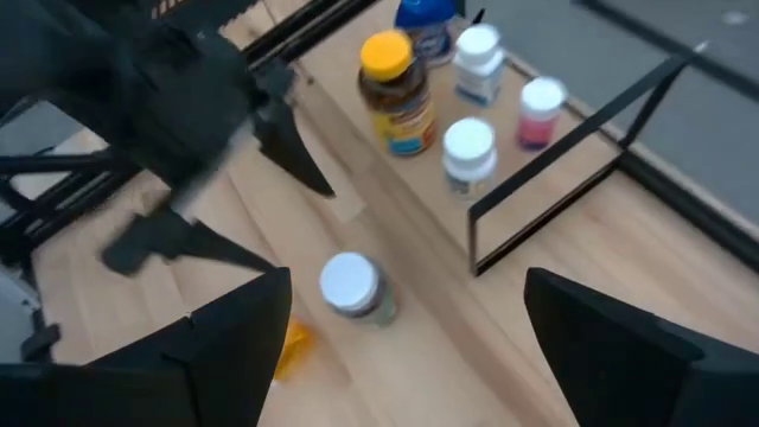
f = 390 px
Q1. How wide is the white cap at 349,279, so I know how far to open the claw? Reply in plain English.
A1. It measures about 2.1 inches.

